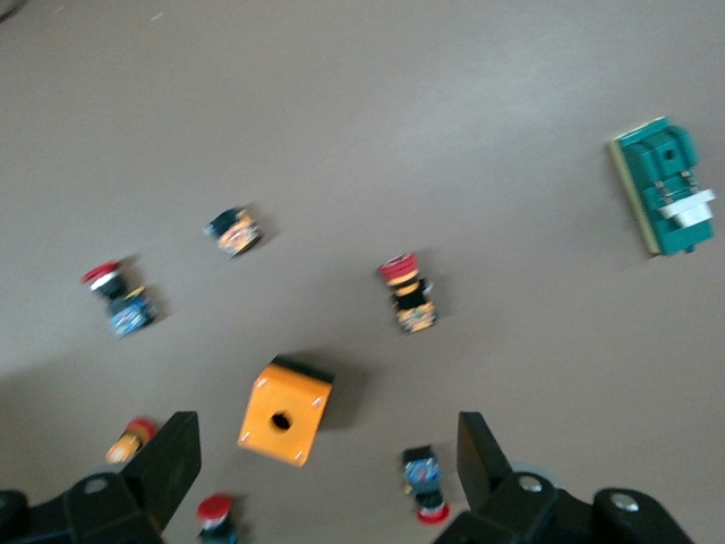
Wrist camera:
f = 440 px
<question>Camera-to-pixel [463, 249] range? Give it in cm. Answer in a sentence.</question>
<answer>The camera is separated from pixel [463, 249] by 44.9 centimeters.</answer>
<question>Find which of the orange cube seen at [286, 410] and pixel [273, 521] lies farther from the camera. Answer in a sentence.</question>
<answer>Of the two, the orange cube seen at [286, 410] and pixel [273, 521], the farther is pixel [273, 521].</answer>
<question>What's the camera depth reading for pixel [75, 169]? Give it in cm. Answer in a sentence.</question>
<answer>The camera sees pixel [75, 169] at a depth of 47.3 centimeters.</answer>
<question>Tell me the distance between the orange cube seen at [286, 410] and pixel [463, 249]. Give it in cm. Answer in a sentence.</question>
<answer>The distance of the orange cube seen at [286, 410] from pixel [463, 249] is about 24.1 centimeters.</answer>
